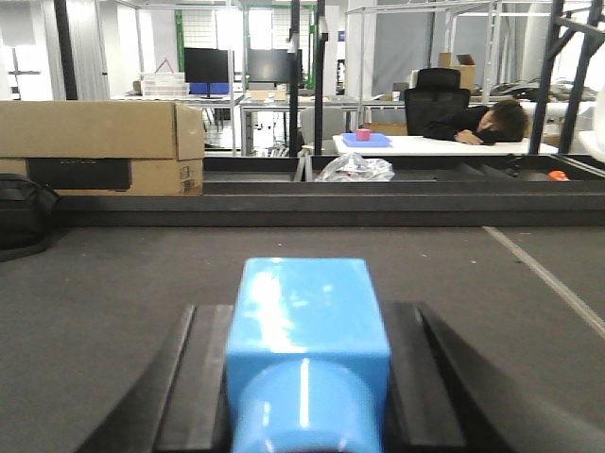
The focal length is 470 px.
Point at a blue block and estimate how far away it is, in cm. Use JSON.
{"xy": [309, 351], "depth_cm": 7.9}
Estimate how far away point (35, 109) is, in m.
1.050
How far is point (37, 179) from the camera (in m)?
1.091
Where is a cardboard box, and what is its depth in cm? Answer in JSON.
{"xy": [135, 129], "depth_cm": 106.0}
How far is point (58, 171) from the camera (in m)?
1.086
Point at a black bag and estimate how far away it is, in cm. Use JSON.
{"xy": [28, 203], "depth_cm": 97.4}
